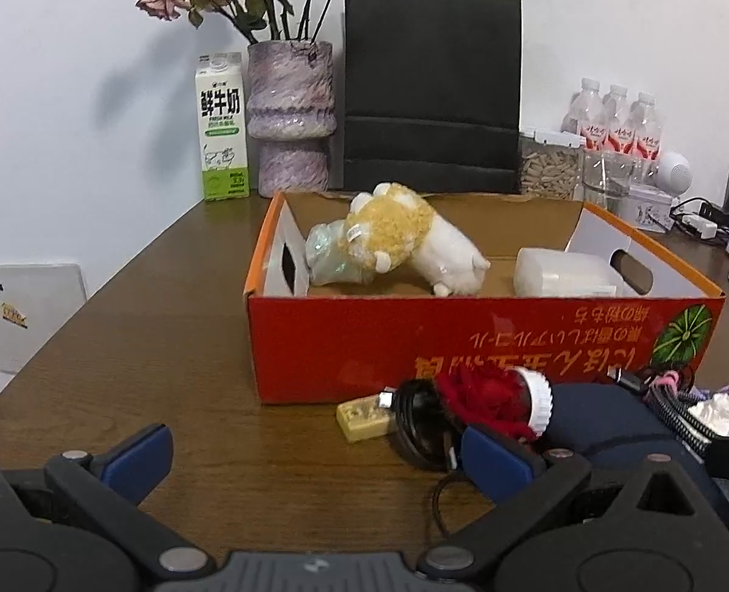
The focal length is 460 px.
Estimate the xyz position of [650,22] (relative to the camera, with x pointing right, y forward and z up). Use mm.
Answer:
(545, 605, 506)

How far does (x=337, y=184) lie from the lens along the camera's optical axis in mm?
765

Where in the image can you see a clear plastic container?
(563, 273)

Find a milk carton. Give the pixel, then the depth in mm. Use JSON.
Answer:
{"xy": [221, 130], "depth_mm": 639}

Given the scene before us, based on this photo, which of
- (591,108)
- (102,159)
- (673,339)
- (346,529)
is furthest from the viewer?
(102,159)

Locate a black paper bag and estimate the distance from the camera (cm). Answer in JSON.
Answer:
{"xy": [432, 90], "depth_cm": 60.2}

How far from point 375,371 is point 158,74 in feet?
2.368

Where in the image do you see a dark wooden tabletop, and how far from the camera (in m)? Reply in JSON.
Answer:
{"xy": [176, 346], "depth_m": 0.315}

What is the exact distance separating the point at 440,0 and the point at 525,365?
0.544 m

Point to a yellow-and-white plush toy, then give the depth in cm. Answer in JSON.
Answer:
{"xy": [407, 242], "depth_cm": 35.3}

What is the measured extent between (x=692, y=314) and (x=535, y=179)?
0.444m

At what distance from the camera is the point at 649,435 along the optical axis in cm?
18.4

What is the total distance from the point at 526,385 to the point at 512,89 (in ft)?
1.699

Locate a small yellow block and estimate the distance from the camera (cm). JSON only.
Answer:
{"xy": [363, 420], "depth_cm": 23.8}

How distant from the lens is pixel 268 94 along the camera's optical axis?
59.6 centimetres

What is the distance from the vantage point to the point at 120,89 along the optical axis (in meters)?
0.695

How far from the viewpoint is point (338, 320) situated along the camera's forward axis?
232 mm

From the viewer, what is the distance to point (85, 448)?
0.214 m

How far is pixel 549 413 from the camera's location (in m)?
0.219

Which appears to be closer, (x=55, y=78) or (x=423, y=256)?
(x=423, y=256)

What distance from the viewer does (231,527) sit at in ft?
0.596

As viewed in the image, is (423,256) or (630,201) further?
(630,201)

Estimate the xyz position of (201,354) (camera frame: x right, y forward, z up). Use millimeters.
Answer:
(-115, 307, -41)
